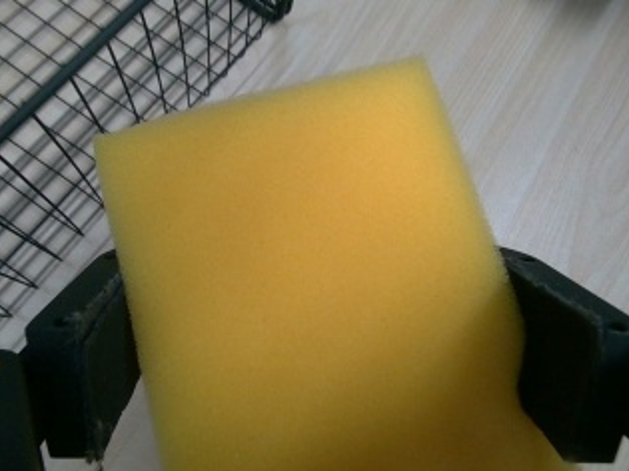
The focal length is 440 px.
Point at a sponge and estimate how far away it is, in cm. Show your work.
Pixel: (328, 328)
Opposite edges: (139, 349), (501, 265)
Size in the image = √((501 - 139)² + (349 - 265)²) = 372 px
Actual size ≈ 6.8 cm
Depth = focal length × actual size / size in the image = 440 × 6.8 / 372 = 8.0 cm
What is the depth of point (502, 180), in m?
0.199
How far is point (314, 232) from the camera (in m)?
0.079
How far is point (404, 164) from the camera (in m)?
0.082
